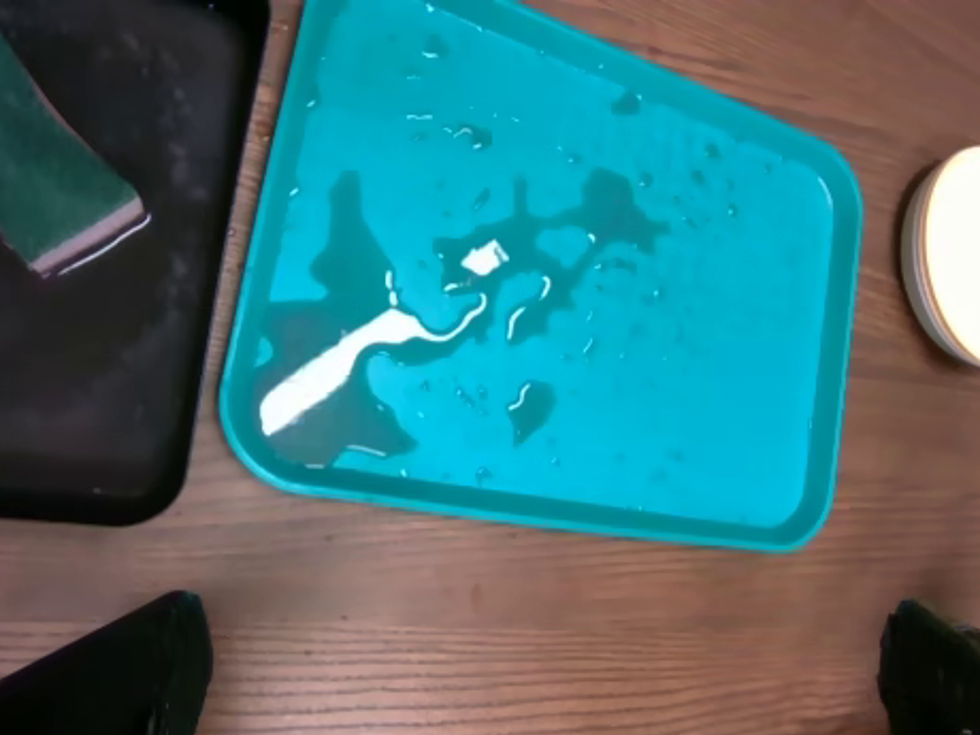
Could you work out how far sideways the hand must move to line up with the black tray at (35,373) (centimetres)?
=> 23.5cm left
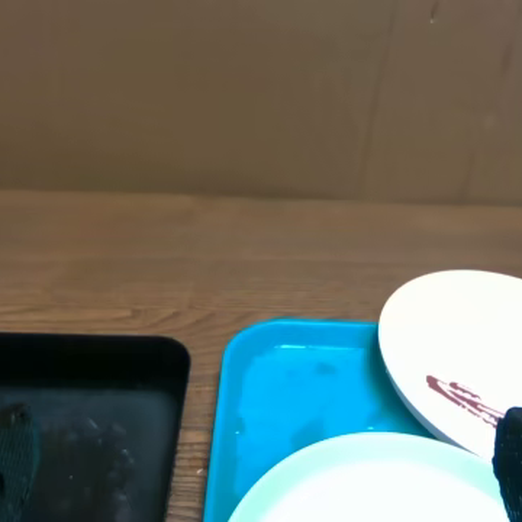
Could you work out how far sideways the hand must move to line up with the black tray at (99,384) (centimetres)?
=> 11.2cm left
